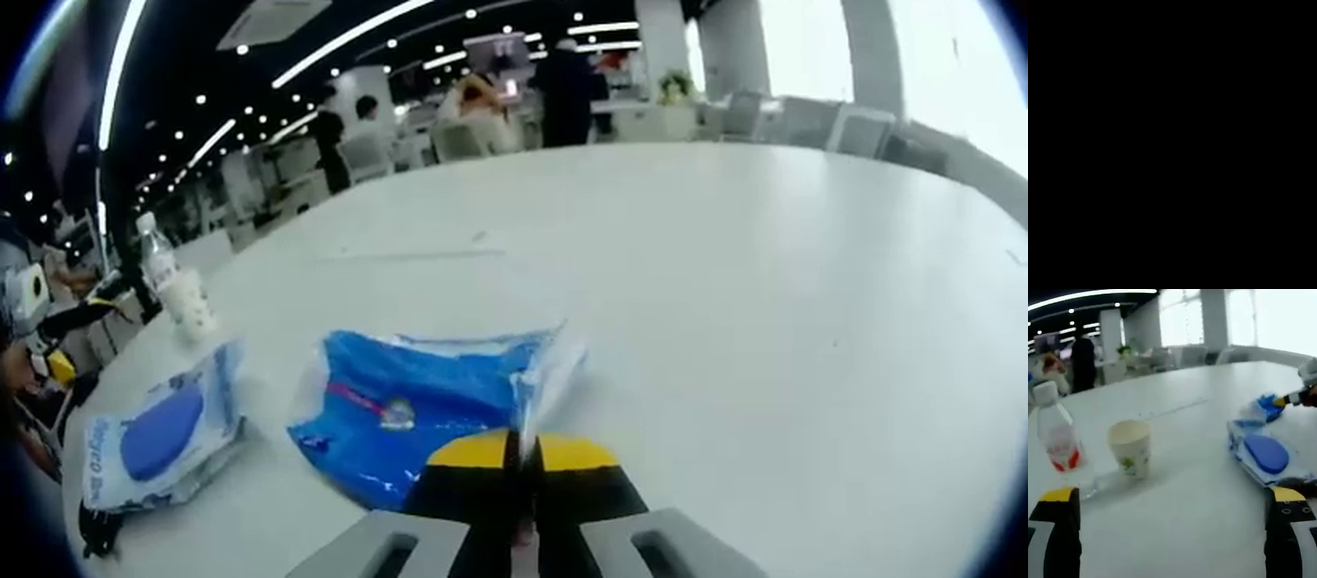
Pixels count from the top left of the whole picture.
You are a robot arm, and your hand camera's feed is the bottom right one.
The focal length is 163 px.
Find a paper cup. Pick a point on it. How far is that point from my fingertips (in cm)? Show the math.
Where the fingertips would meet: at (1167, 483), depth ≈ 12.4 cm
Paper cup: at (1129, 448), depth ≈ 20.7 cm
Ahead = object depth - fingertip depth = 20.7 - 12.4 = 8.3 cm
Right of the fingertips ≈ -5.2 cm
Down from the fingertips ≈ -1.5 cm
Straight-line distance = sqrt(ahead^2 + right^2 + down^2) = sqrt(8.3^2 + (-5.2)^2 + (-1.5)^2) = 9.9 cm
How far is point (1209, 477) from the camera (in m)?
0.239
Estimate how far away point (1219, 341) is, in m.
2.699
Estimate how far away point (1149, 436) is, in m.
0.229
